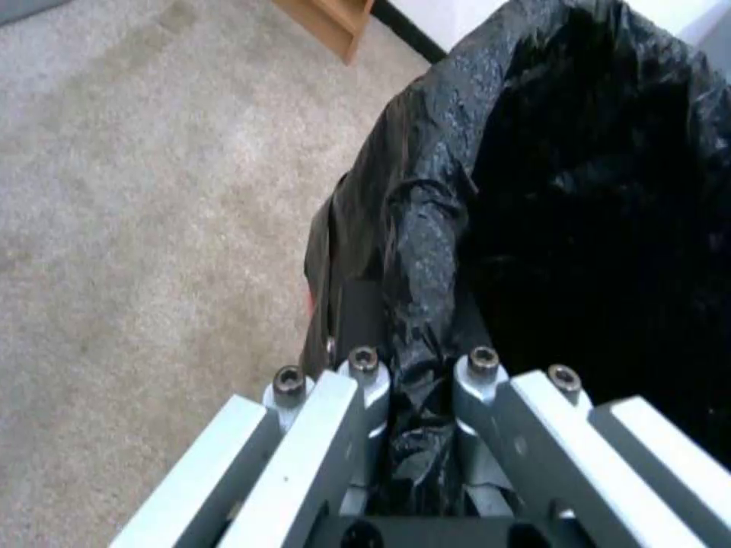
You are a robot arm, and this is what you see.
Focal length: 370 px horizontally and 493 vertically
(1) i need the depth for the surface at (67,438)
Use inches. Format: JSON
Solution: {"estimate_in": 12.6}
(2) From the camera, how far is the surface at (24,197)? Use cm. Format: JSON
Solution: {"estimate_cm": 39.0}
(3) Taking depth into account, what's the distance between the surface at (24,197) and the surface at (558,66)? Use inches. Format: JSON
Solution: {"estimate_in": 19.7}
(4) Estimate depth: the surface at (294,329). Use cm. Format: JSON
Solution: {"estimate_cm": 48.3}
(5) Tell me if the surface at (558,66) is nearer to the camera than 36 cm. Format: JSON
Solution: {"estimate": true}
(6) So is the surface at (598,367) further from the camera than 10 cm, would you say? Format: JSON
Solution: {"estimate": true}
